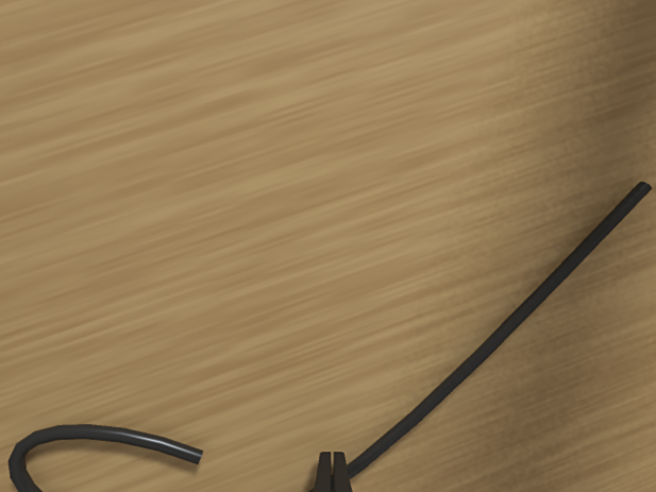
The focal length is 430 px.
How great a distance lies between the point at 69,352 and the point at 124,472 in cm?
4.7

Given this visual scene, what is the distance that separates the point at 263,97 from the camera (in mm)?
144

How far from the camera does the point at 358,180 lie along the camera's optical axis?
15.1 centimetres

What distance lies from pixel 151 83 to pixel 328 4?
6.3 centimetres

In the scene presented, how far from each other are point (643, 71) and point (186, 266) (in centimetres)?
17.9

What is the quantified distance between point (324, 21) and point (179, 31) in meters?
0.05

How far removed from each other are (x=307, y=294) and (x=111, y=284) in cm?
6.6

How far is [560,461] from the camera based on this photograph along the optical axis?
0.569 feet

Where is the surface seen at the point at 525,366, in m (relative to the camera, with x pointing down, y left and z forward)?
(0.046, -0.076, 0.167)

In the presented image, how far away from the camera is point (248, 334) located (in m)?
0.15

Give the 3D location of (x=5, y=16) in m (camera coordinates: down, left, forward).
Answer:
(-0.070, 0.099, 0.133)

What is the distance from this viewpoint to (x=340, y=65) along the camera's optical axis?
146mm

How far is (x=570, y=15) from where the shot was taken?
15.2 cm

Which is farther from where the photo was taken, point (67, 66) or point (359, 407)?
point (359, 407)

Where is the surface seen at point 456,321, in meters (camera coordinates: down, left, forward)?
(0.028, -0.048, 0.161)

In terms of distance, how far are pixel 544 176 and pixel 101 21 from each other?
15.9cm

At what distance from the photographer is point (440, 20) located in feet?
0.48

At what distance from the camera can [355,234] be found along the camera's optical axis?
0.502 ft

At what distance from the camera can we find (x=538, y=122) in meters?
0.16
